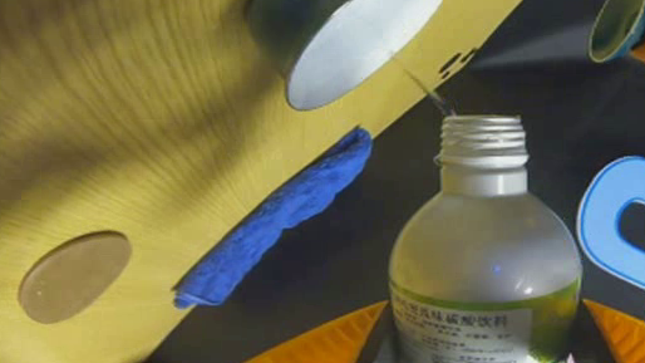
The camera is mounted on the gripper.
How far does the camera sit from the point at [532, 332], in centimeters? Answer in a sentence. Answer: The distance between the lens and the point at [532, 332] is 9.1 centimeters.
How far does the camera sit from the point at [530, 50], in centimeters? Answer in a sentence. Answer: The distance between the lens and the point at [530, 50] is 61.2 centimeters.
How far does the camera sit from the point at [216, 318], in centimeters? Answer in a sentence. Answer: The distance between the lens and the point at [216, 318] is 49.2 centimeters.
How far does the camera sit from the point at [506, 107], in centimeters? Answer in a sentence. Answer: The distance between the lens and the point at [506, 107] is 59.7 centimeters.
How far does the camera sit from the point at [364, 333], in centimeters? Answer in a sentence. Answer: The distance between the lens and the point at [364, 333] is 12.2 centimeters.
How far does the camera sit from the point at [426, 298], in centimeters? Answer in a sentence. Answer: The distance between the lens and the point at [426, 298] is 10.4 centimeters.
